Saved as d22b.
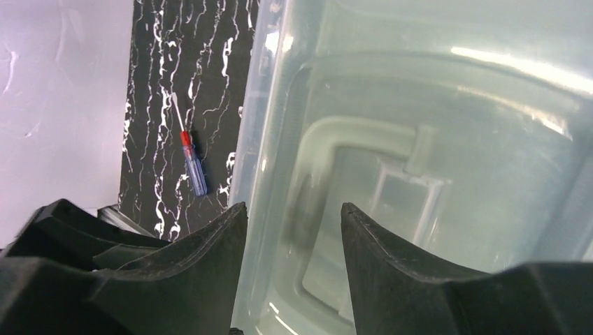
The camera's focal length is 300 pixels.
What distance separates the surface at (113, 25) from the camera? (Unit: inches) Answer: Looks like 19.5 inches.
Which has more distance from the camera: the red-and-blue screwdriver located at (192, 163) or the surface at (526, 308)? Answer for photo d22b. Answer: The red-and-blue screwdriver located at (192, 163).
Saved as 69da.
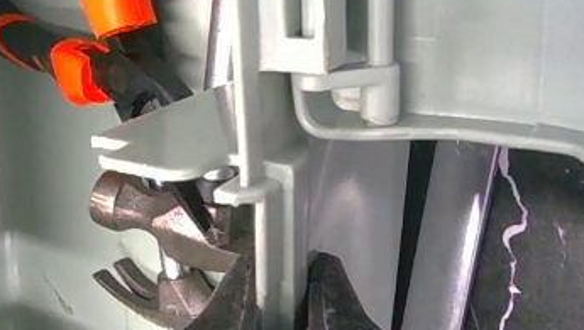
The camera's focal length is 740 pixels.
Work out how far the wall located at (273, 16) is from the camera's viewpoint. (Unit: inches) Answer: The depth is 4.2 inches.
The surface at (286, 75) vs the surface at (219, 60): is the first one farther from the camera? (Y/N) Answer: N
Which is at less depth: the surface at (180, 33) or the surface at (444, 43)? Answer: Going with the surface at (444, 43).
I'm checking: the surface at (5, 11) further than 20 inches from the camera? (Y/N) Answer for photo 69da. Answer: N
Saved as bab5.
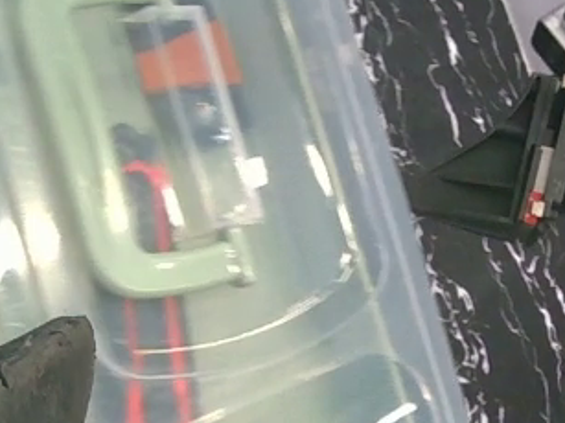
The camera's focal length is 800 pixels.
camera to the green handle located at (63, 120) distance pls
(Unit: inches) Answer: Roughly 10.2 inches.
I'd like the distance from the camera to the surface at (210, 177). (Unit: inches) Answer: 11.2 inches or so.
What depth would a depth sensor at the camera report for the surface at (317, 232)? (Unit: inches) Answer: That's 12.3 inches.
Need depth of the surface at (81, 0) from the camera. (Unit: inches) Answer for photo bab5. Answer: About 10.7 inches from the camera.
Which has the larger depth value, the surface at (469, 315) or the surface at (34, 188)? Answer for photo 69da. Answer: The surface at (34, 188) is more distant.
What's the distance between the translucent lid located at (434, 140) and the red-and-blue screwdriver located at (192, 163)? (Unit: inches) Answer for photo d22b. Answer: About 14.8 inches, straight-line.
